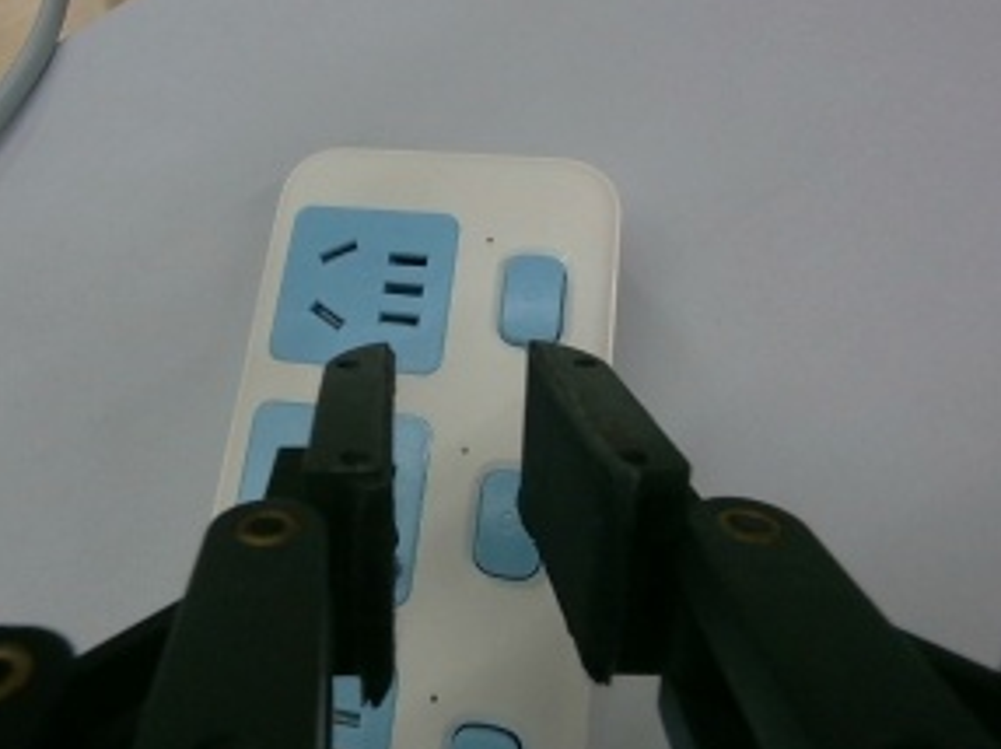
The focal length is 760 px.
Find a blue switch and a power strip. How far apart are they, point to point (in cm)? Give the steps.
Blue switch: pixel (537, 278), depth ≈ 14.3 cm
Power strip: pixel (442, 253), depth ≈ 14.9 cm
Difference across the image ≈ 1.8 cm
Depth difference = 14.9 - 14.3 = 0.6 cm
Distance = sqrt(difference across the image^2 + depth difference^2) = sqrt(1.8^2 + 0.6^2) = 1.9 cm
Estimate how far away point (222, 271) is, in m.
0.189
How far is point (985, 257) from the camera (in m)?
0.165
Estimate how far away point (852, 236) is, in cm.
17.0
